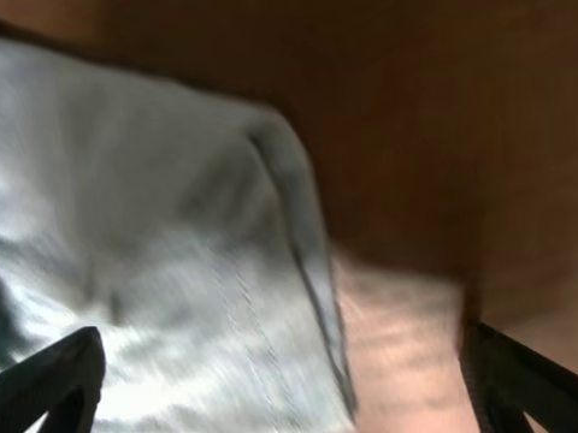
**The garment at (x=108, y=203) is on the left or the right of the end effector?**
Left

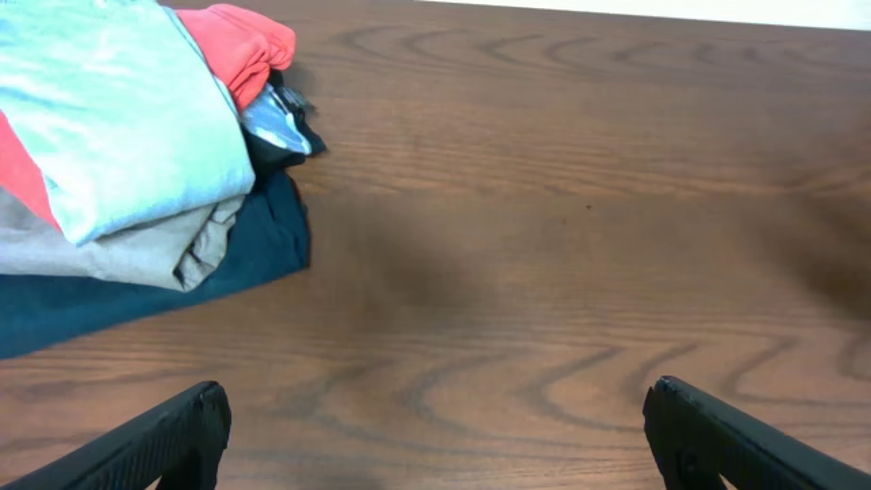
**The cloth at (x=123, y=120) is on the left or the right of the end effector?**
Left

